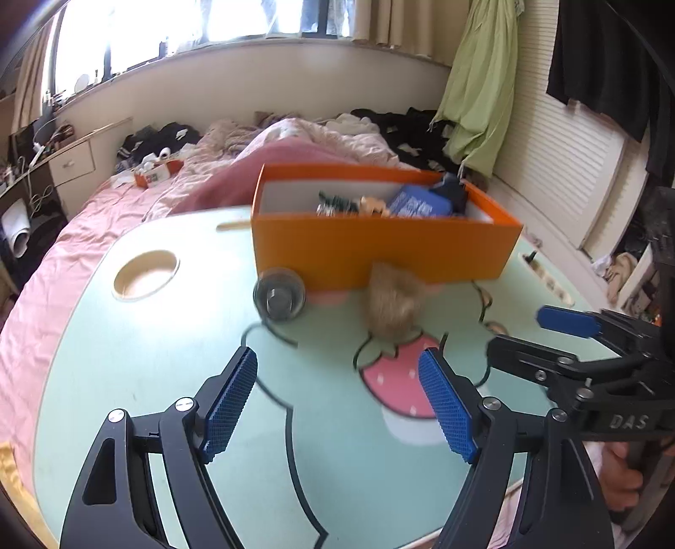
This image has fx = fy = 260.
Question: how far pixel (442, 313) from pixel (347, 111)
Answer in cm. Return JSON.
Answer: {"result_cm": 134.2}

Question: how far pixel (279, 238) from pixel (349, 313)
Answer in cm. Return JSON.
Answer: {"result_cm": 7.4}

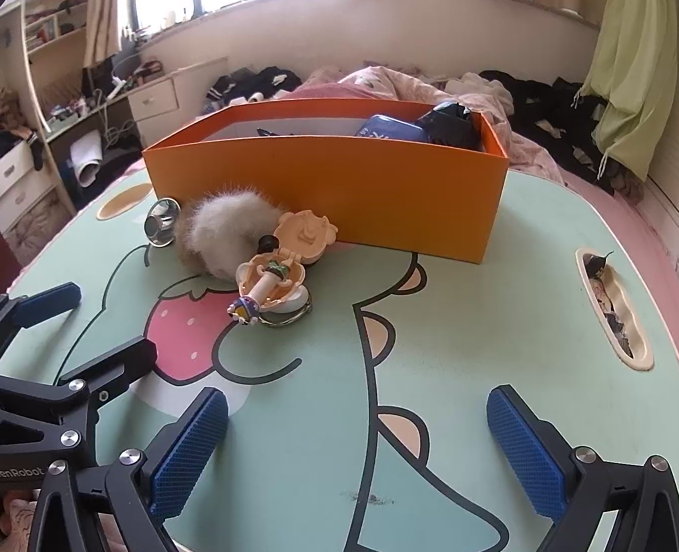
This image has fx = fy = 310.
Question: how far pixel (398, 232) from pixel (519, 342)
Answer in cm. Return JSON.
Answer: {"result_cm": 8.8}

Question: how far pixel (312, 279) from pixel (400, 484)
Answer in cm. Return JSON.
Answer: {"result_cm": 11.0}

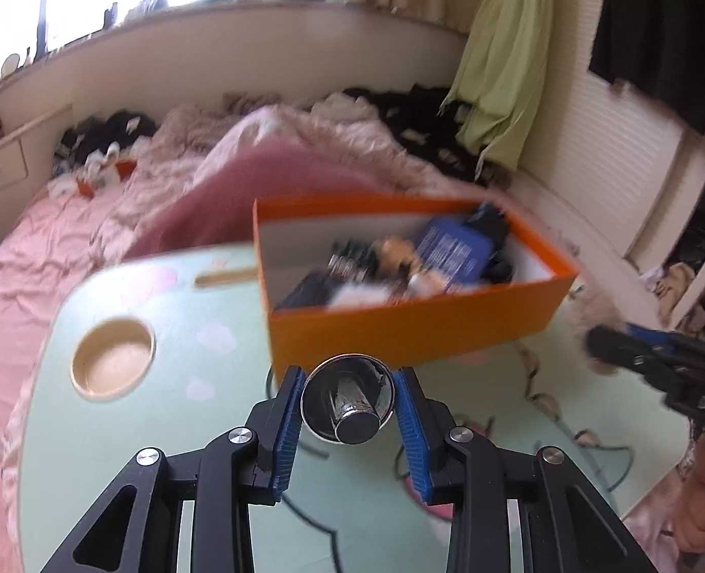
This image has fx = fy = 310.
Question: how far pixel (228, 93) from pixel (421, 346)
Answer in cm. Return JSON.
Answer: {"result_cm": 129.5}

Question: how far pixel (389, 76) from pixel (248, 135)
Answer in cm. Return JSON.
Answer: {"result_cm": 94.9}

